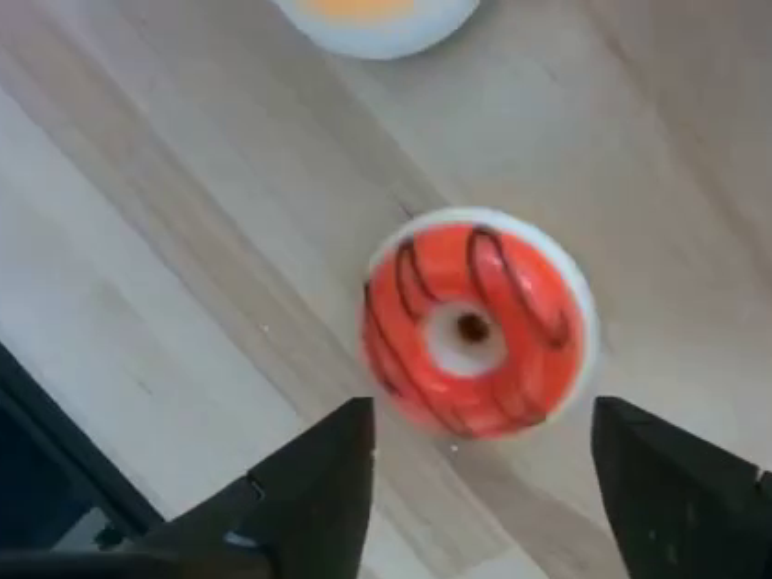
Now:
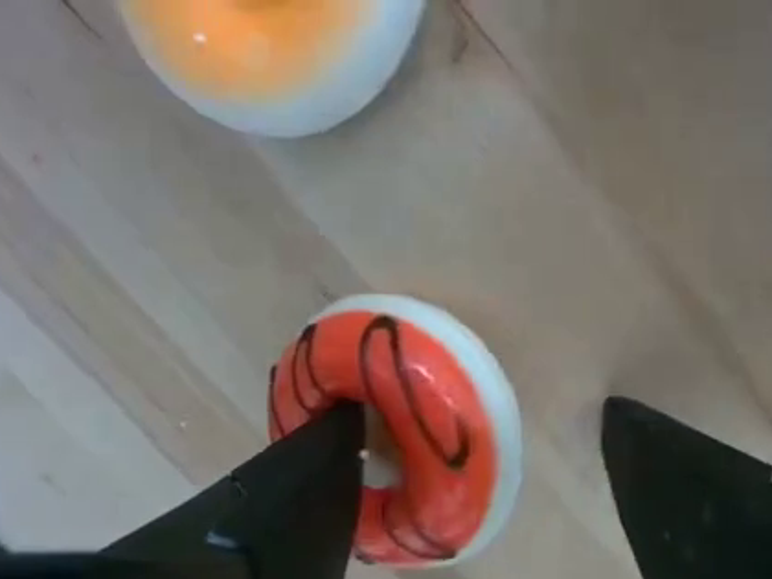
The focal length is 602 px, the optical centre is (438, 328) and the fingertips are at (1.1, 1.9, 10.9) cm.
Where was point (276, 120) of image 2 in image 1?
[372, 42]
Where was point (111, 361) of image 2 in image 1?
[202, 270]
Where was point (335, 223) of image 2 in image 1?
[415, 143]
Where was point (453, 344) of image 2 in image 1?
[545, 250]
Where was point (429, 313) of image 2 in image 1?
[518, 224]
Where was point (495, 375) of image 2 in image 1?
[578, 277]
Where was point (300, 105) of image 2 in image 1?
[395, 30]
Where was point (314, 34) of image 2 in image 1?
out of view
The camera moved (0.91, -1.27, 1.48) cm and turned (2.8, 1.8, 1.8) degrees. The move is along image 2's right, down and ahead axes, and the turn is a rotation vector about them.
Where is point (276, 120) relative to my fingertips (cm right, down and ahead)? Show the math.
Same point in image 1: (372, 42)
Lens distortion: small
Corrected for the turn = (372, 42) rotated by (-2.8, -1.8, -1.8) degrees = (346, 79)
Disparity in x = 346 - 276 = 70 px
Pixels from centre = 346 - 438 = -92 px
Depth = (focal length · move right - pixels from centre · move ahead) / disparity = (602 · 0.91 - (-92) · 1.48) / 70 = (547.82 - (-136.16)) / 70 = 683.98 / 70 = 9.8 cm
Right of the camera = (x - centre x) · depth / focal length = (276 - 438) · 9.8 / 602 = -2.6 cm
Down from the camera = (y - centre y) · depth / focal length = (120 - 328) · 9.8 / 602 = -3.4 cm
From the fingertips = (right, down, depth) - fingertips = (-2.6, -3.4, 9.8) - (1.1, 1.9, 10.9) = (-3.7, -5.3, -1.1) cm
If I closed now, would that point be between the fingertips? no
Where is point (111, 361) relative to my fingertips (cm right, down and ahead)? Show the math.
Same point in image 1: (202, 270)
Lens distortion: small
Corrected for the turn = (202, 270) rotated by (-2.8, -1.8, -1.8) degrees = (179, 307)
Disparity in x = 179 - 111 = 68 px
Pixels from centre = 179 - 438 = -259 px
Depth = (focal length · move right - pixels from centre · move ahead) / disparity = (602 · 0.91 - (-259) · 1.48) / 68 = (547.82 - (-383.32)) / 68 = 931.14 / 68 = 13.7 cm
Right of the camera = (x - centre x) · depth / focal length = (111 - 438) · 13.7 / 602 = -7.4 cm
Down from the camera = (y - centre y) · depth / focal length = (361 - 328) · 13.7 / 602 = 0.8 cm
From the fingertips = (right, down, depth) - fingertips = (-7.4, 0.8, 13.7) - (1.1, 1.9, 10.9) = (-8.5, -1.1, 2.8) cm
If I closed now, would that point be between the fingertips? no
